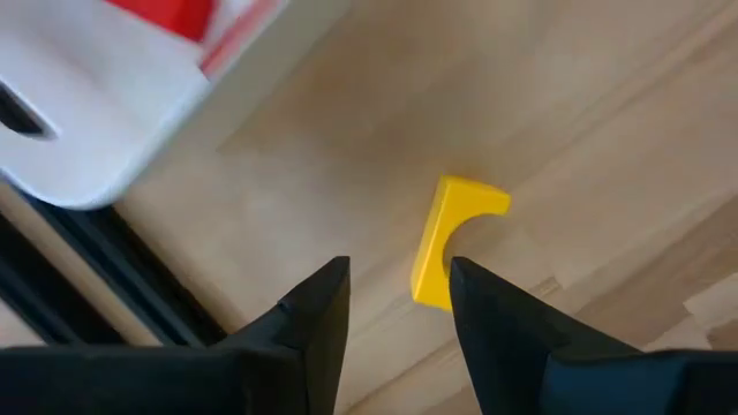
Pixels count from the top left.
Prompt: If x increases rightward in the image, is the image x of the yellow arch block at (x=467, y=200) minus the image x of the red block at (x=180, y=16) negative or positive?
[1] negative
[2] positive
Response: [2]

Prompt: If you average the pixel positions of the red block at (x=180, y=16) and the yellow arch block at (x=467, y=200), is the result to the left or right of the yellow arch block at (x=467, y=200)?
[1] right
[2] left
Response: [2]

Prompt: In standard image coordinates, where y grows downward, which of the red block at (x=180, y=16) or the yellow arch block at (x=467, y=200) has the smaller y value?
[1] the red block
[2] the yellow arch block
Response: [1]

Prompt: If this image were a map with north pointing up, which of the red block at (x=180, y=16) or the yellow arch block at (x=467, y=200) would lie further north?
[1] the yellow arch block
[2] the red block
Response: [2]

